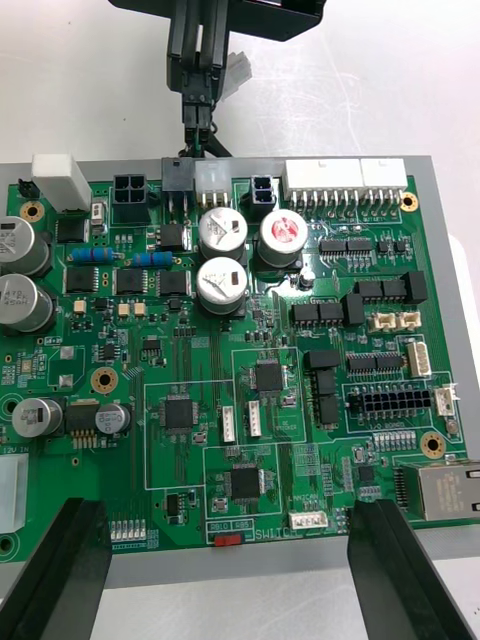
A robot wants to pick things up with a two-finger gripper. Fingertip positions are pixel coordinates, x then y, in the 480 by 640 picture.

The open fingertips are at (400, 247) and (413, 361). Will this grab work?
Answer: Yes

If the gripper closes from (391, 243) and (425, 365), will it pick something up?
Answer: Yes

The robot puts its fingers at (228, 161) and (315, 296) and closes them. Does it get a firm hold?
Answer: Yes

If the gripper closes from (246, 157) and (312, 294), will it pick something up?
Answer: Yes

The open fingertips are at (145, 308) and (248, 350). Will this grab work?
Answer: No

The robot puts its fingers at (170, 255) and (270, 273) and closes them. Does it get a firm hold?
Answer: No

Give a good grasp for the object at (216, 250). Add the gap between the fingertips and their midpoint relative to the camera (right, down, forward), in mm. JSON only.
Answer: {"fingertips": [[206, 206], [242, 333]], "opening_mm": 53, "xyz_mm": [-4, -20, 150]}

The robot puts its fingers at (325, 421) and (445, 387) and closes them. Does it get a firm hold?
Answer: Yes

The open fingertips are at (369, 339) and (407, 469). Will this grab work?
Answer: No

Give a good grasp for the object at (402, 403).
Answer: [[308, 421], [459, 383]]

